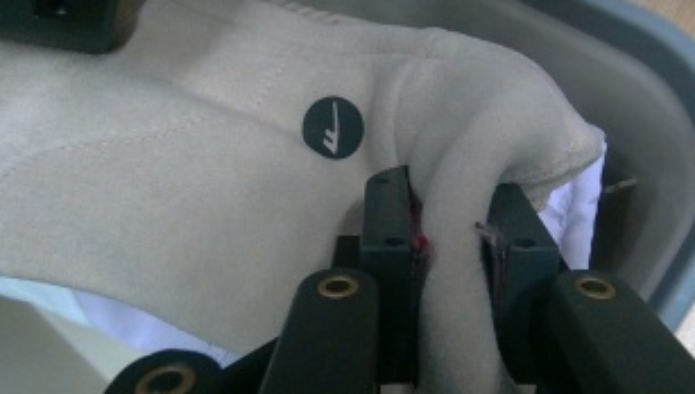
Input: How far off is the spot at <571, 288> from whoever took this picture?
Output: 6.8 centimetres
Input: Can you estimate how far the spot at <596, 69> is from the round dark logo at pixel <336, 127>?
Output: 6.9 centimetres
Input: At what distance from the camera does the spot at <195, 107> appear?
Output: 11.3 centimetres
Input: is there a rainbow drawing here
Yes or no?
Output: no
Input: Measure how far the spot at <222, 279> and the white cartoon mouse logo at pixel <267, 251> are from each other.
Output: The camera can't see the white cartoon mouse logo from here.
